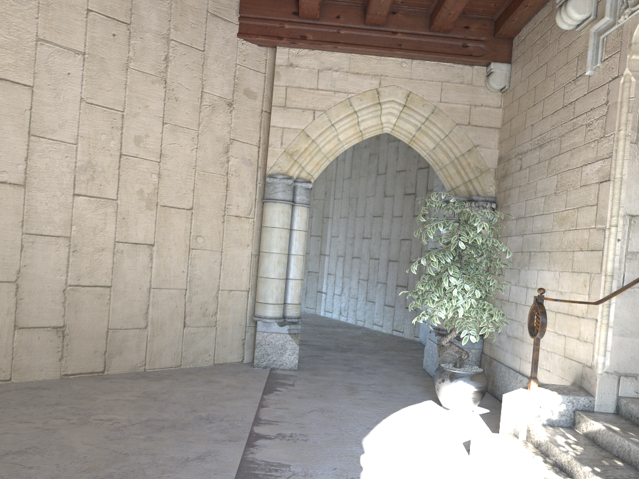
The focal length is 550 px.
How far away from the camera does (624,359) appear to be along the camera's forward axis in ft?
10.3

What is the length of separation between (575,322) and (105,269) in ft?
11.0

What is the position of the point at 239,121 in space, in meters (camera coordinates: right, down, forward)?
(-0.72, -1.29, 4.99)

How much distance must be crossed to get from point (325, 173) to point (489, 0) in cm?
567

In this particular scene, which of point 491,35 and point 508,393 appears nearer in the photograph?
point 508,393

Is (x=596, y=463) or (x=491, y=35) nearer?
(x=596, y=463)

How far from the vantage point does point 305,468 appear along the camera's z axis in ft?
9.02

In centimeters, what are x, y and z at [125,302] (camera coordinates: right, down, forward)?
(-154, 29, 437)

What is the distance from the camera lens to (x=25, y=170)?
12.5 ft

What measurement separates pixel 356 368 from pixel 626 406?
2681 millimetres

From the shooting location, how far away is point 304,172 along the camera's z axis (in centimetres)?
523

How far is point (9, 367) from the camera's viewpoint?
382 centimetres

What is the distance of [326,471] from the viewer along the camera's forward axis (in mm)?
2732

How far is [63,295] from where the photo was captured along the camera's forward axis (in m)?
4.04

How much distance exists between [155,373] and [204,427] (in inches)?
54.8

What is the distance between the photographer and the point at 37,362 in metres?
3.95

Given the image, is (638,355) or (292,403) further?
(292,403)

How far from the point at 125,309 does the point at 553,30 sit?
391cm

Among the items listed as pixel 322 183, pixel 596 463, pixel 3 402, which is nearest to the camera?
pixel 596 463

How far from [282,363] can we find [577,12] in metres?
3.54

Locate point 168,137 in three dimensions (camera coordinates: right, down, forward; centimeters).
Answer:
(-124, -104, 452)

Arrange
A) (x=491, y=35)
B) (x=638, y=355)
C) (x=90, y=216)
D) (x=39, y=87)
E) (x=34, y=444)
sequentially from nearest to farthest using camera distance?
(x=34, y=444) → (x=638, y=355) → (x=39, y=87) → (x=90, y=216) → (x=491, y=35)

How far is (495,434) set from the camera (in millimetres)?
3206
